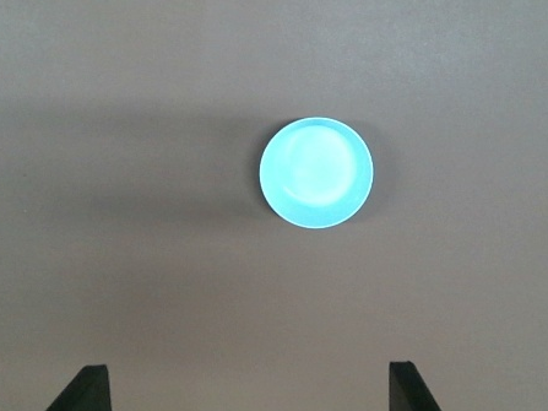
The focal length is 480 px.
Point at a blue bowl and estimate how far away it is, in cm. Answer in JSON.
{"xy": [315, 166], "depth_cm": 53.8}
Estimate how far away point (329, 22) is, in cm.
50.2
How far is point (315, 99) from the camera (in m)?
0.52
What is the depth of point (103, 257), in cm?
58.3
